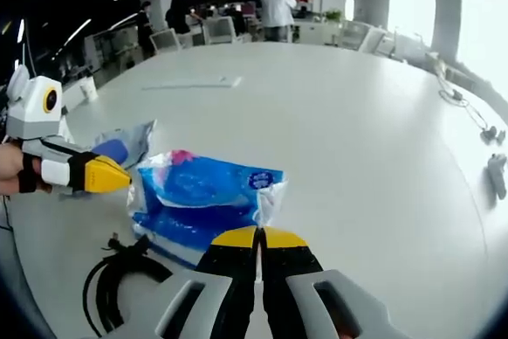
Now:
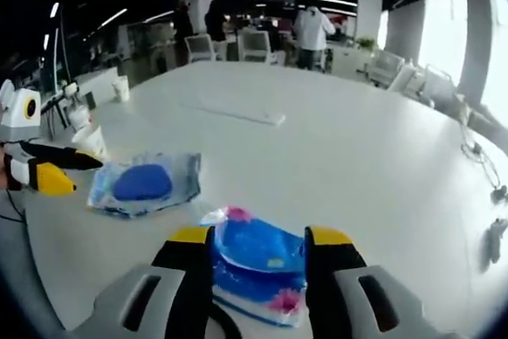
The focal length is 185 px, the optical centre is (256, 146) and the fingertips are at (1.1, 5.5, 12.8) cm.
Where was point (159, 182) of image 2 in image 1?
[116, 152]
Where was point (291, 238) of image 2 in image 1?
[241, 170]
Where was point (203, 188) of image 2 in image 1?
[154, 146]
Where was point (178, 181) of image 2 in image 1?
[133, 147]
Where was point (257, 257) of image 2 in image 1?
[200, 194]
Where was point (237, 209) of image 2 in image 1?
[181, 151]
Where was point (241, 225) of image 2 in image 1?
[184, 167]
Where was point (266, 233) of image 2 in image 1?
[211, 169]
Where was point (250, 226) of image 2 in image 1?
[193, 165]
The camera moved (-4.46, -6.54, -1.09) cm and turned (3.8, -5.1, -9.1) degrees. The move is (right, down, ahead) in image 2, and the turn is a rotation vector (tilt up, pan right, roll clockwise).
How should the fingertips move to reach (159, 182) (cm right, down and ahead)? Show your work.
Same point in image 1: (116, 152)
Lens distortion: too large to triangulate
Depth: about 25.6 cm
Right of the camera: about -15.1 cm
Down from the camera: about 5.6 cm
From the fingertips = (right, down, depth) - fingertips = (-15.1, 5.6, 25.6) - (1.1, 5.5, 12.8) = (-16.2, 0.1, 12.8) cm
Between the fingers? no
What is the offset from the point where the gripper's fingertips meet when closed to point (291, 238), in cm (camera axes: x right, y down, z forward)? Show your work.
Same point in image 1: (241, 170)
Lens distortion: too large to triangulate
Depth: about 19.4 cm
Right of the camera: about 4.1 cm
Down from the camera: about 10.8 cm
From the fingertips = (right, down, depth) - fingertips = (4.1, 10.8, 19.4) - (1.1, 5.5, 12.8) = (3.0, 5.3, 6.6) cm
Between the fingers? no
